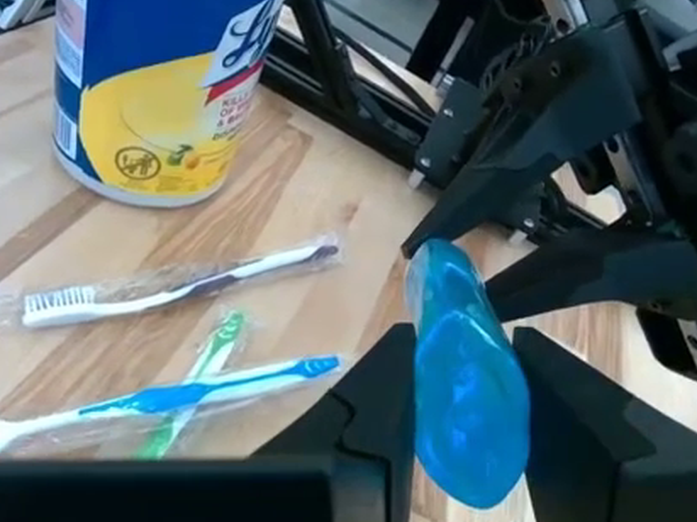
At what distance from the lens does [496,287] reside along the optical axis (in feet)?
0.568

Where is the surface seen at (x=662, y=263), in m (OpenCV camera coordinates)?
(0.096, 0.001, 0.158)

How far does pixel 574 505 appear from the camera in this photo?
2.73 inches

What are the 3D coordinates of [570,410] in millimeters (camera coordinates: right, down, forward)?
(29, 19, 69)

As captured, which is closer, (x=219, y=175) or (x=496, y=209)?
(x=496, y=209)

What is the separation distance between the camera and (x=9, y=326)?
28.3 centimetres

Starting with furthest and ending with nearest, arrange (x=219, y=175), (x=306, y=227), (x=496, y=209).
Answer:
(x=306, y=227)
(x=219, y=175)
(x=496, y=209)

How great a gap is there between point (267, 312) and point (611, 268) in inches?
8.78

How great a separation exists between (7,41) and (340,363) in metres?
0.329

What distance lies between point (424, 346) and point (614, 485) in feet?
0.124

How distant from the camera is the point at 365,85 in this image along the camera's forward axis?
53.4 centimetres

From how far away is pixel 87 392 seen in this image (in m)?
0.275

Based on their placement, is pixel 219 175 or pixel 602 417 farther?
pixel 219 175

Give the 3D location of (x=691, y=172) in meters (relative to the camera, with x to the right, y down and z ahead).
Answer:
(0.105, -0.027, 0.157)

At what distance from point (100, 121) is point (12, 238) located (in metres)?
0.078

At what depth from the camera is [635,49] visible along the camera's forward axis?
0.152 metres

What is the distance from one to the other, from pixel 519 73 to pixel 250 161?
0.283m

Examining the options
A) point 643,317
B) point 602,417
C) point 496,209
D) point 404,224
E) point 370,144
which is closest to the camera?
point 602,417

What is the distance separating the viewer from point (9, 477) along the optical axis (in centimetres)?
3.8

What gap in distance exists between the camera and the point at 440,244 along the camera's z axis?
0.500 feet

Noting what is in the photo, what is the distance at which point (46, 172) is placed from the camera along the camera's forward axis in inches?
13.79

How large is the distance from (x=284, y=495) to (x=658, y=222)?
0.173m
